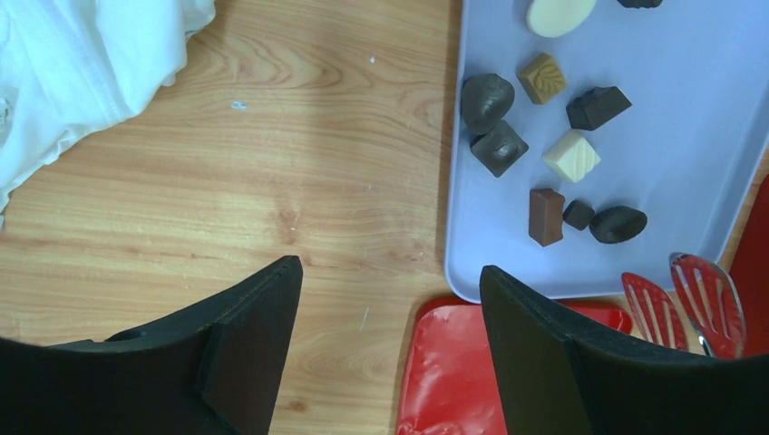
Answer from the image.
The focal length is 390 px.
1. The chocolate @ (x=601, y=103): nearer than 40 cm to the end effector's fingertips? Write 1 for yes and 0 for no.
1
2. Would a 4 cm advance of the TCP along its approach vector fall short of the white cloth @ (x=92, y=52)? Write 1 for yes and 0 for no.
1
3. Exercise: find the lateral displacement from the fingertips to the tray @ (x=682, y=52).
18.2 cm to the right.
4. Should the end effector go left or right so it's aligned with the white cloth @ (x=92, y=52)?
Left.
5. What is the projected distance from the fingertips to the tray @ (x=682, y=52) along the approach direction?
Roughly 16.1 cm.
